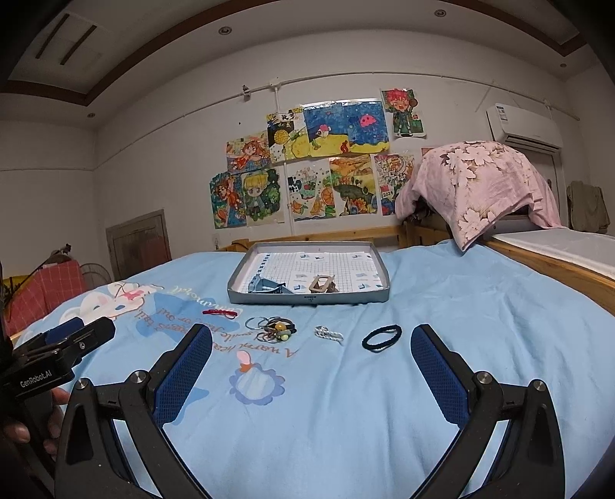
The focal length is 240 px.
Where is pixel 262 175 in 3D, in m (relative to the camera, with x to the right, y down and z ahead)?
(-0.302, -0.538, 1.429)

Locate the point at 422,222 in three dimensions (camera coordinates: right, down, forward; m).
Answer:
(0.583, -0.190, 1.121)

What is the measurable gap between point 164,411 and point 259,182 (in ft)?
4.97

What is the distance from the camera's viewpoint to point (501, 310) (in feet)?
0.81

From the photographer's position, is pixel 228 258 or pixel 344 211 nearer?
pixel 228 258

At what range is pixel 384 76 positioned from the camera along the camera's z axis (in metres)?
1.17

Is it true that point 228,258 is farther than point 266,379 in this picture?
Yes

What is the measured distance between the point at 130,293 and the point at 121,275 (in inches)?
79.01

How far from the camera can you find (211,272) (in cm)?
59.1

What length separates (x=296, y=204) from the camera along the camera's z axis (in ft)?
4.72

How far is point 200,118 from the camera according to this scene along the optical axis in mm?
1398

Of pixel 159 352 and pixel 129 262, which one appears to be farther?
pixel 129 262

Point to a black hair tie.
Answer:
[381,337]

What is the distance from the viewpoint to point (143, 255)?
67.65 inches

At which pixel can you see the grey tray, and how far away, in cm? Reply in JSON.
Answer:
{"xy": [307, 298], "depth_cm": 47.4}

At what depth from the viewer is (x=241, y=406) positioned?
19.9 centimetres

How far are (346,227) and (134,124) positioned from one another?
2147 mm

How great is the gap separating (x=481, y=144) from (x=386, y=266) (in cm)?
59.0

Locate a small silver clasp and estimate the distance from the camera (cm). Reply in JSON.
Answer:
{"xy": [329, 333], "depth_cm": 34.6}

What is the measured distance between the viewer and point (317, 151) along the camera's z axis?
1.35m
